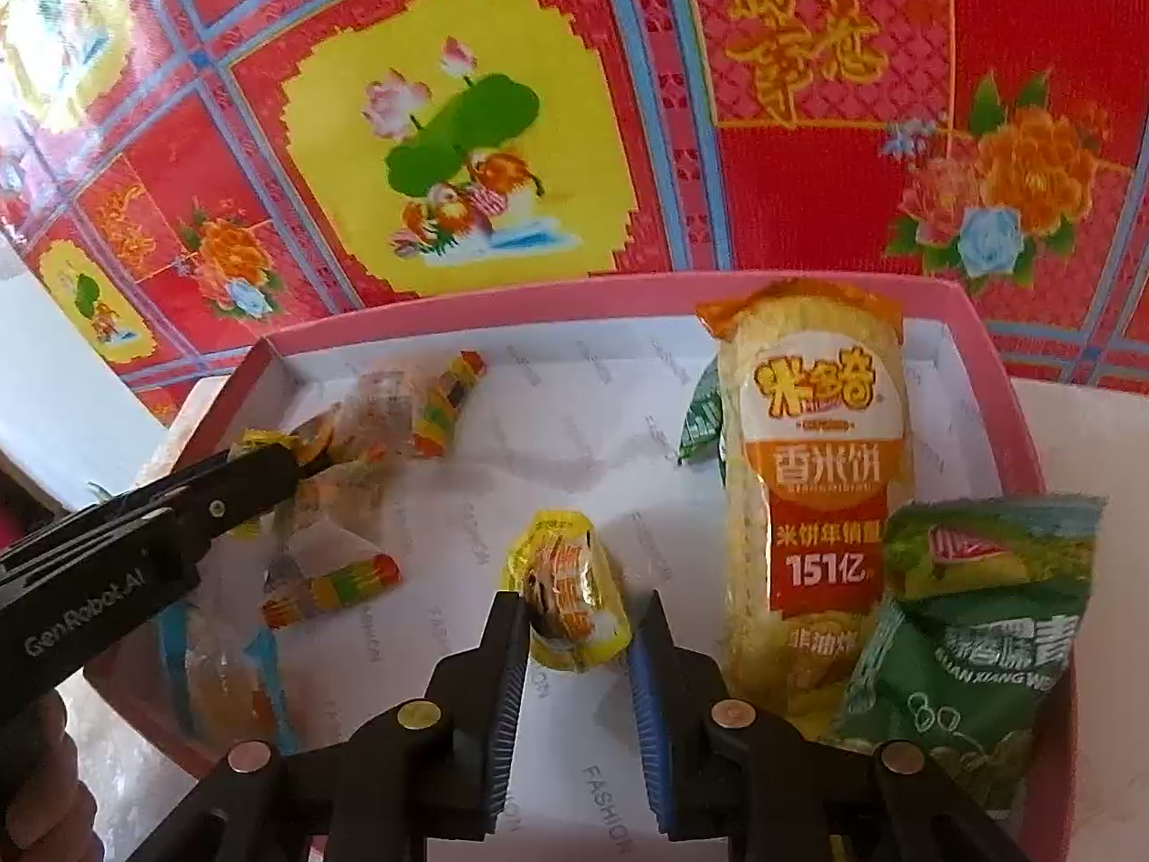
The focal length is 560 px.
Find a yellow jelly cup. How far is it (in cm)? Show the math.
Position in the image: (571, 591)
Edges: (531, 522), (598, 666)
Size in the image = √((598 − 531)² + (666 − 522)²) = 159 px
Actual size ≈ 3.5 cm
Distance from the camera = focal length × actual size / size in the image = 560 × 3.5 / 159 = 12.3 cm
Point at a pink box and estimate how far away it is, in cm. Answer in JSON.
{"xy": [1018, 439], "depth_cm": 10.4}
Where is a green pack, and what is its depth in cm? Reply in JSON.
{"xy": [971, 636], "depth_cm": 7.3}
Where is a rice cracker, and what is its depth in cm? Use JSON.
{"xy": [816, 481], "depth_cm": 10.0}
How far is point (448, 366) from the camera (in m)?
0.198
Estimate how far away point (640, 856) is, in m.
0.103
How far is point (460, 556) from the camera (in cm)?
16.2
